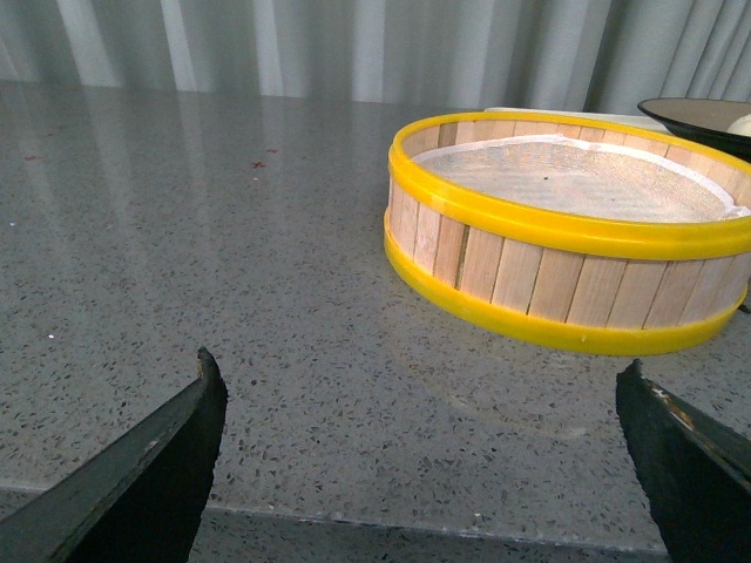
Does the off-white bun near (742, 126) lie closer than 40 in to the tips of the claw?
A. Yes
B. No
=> A.
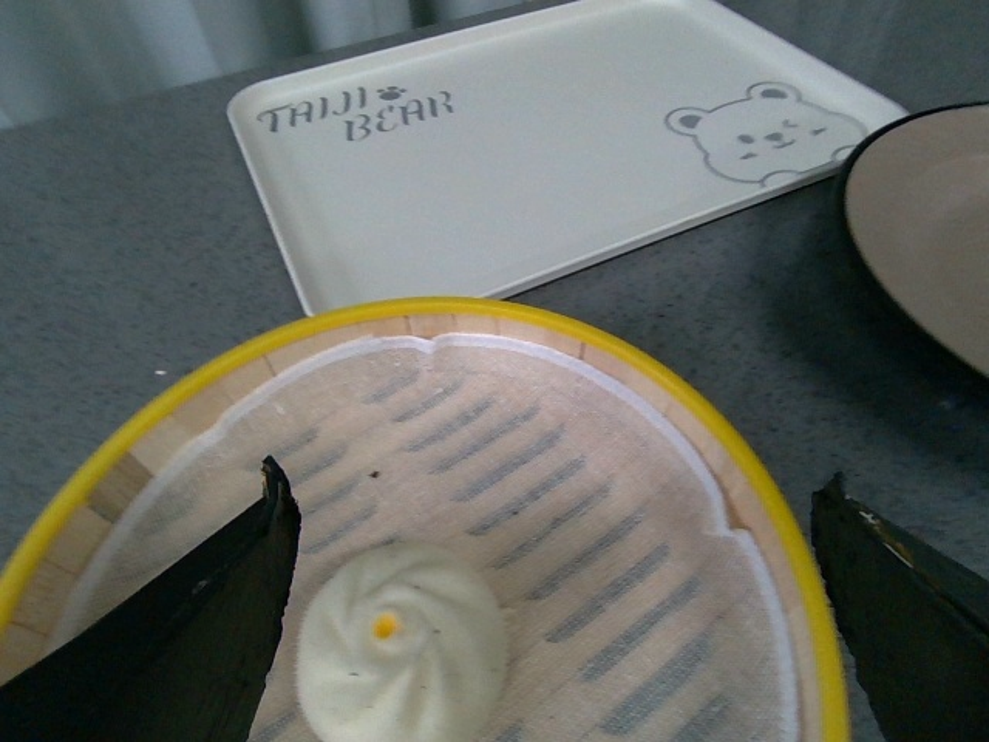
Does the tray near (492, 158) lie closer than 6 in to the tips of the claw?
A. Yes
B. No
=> B.
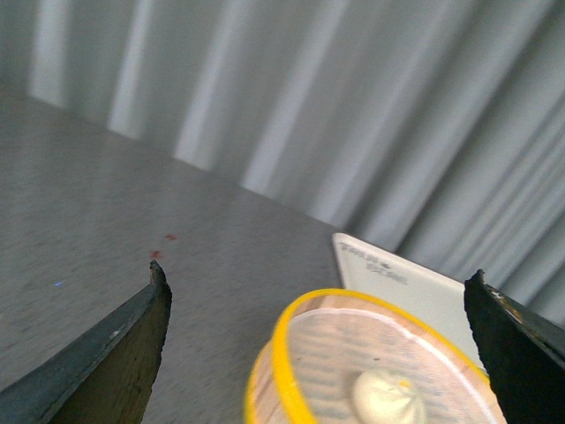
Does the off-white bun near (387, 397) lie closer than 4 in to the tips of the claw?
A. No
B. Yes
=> A.
